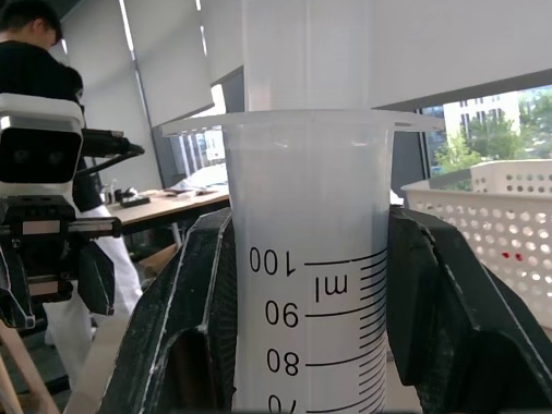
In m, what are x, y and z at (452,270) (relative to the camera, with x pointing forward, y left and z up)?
(0.068, -0.028, -0.010)

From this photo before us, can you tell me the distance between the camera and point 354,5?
8.3 cm

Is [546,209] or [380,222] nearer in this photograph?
[380,222]

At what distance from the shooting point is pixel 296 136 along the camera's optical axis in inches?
3.15

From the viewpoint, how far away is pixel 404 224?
0.084 m

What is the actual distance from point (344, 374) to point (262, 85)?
0.201 ft

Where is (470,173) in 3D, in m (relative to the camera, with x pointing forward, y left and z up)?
(0.540, -0.243, 0.042)

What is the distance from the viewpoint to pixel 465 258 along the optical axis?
0.070 meters

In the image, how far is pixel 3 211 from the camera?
0.240 meters

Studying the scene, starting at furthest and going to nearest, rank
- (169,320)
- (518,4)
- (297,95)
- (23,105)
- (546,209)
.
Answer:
(518,4), (546,209), (23,105), (297,95), (169,320)

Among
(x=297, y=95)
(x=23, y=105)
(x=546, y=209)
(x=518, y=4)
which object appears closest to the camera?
(x=297, y=95)

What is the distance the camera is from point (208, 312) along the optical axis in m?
0.062

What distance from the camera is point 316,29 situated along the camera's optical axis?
0.083 meters

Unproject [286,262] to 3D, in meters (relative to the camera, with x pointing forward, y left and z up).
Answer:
(0.085, -0.002, -0.011)

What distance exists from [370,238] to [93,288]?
0.208 meters

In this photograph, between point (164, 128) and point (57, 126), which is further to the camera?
point (57, 126)

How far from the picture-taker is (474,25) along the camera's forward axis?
2.290ft

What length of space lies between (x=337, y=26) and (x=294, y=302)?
0.180 ft

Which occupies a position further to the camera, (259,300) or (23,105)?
(23,105)

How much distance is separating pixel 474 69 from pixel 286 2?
73.5cm

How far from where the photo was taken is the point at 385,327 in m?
0.094
